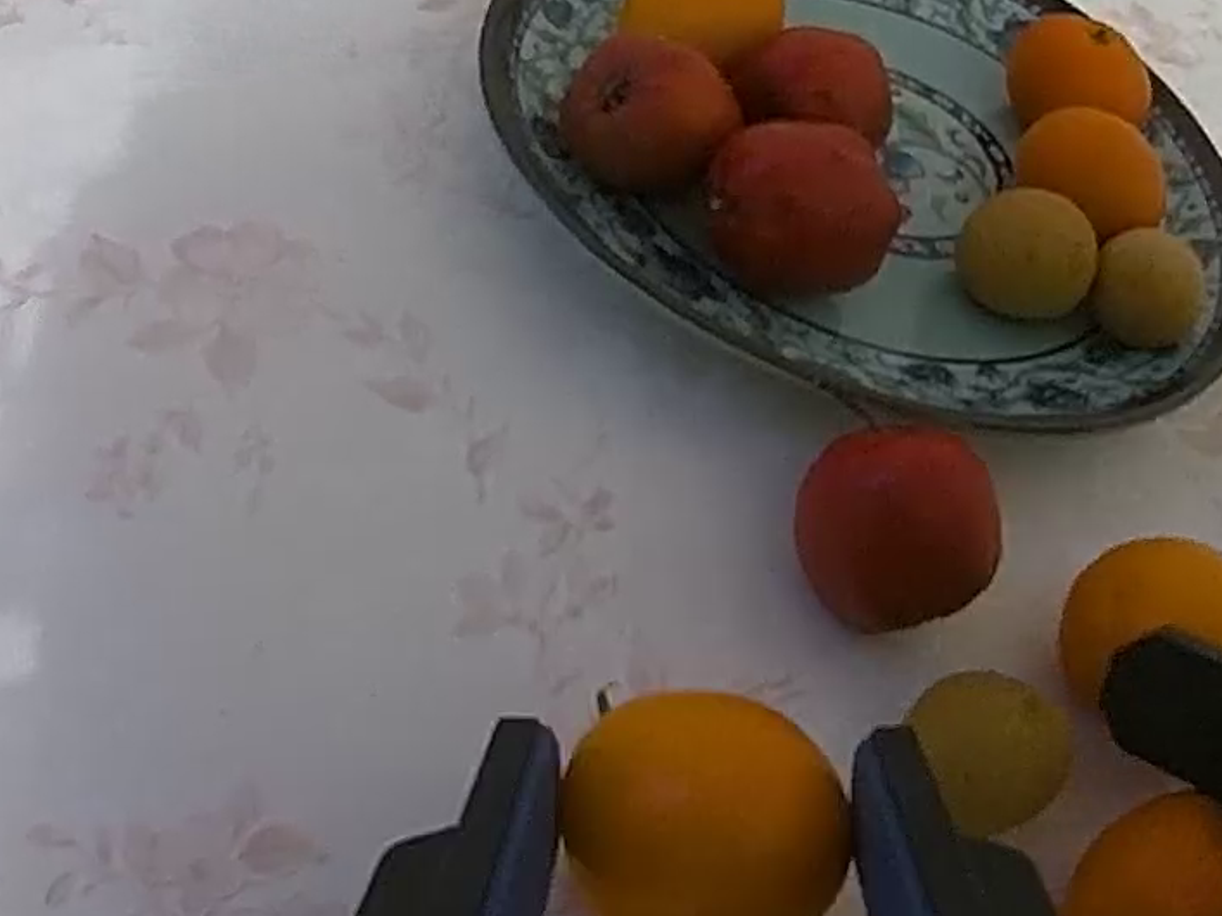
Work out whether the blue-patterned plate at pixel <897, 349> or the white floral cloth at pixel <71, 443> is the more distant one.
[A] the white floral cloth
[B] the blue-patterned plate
[B]
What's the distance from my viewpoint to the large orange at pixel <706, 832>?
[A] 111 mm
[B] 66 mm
[A]
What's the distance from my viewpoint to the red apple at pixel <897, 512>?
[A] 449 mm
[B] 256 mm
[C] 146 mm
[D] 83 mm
[C]
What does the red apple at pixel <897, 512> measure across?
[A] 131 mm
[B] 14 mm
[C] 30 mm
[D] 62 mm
[C]
